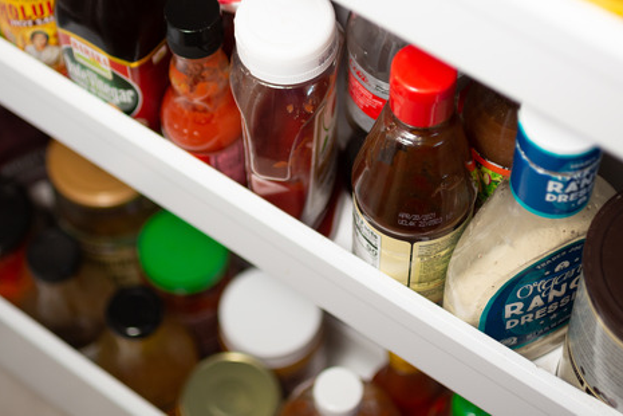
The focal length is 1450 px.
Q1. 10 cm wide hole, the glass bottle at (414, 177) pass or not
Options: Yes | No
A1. Yes

